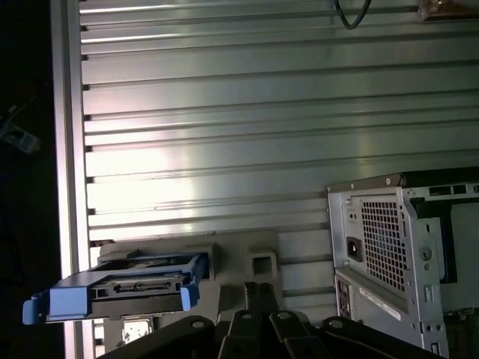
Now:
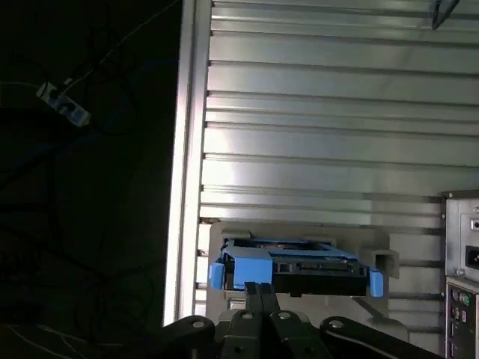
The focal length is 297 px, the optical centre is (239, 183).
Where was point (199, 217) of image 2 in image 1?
[90, 241]
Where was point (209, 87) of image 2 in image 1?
[86, 112]
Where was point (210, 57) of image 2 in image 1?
[85, 82]
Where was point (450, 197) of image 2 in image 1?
[329, 191]
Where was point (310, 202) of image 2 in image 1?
[198, 212]
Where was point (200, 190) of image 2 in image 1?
[88, 214]
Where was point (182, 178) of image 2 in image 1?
[70, 204]
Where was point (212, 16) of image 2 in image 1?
[83, 40]
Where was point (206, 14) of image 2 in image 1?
[77, 39]
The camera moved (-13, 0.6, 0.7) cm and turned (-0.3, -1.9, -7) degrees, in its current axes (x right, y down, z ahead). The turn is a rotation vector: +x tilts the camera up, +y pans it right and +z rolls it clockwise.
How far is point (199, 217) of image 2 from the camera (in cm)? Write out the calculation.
In image 1: (90, 241)
Lens distortion: small
With the camera's turn undone = (90, 241) rotated by (0.3, 1.9, 7) degrees = (97, 221)
Shift in x = 97 - 199 = -102 px
Pixels from centre = 97 - 239 = -142 px
Depth = (focal length × move right - pixels from centre × move ahead) / shift = (297 × (-13) - (-142) × 0.7) / (-102) = (-3861 - (-99.4)) / (-102) = -3761.6 / (-102) = 36.9 cm
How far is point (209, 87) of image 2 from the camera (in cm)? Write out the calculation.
In image 1: (86, 112)
Lens distortion: small
With the camera's turn undone = (86, 112) rotated by (0.3, 1.9, 7) degrees = (108, 94)
Shift in x = 108 - 209 = -101 px
Pixels from centre = 108 - 239 = -131 px
Depth = (focal length × move right - pixels from centre × move ahead) / shift = (297 × (-13) - (-131) × 0.7) / (-101) = (-3861 - (-91.7)) / (-101) = -3769.3 / (-101) = 37.3 cm
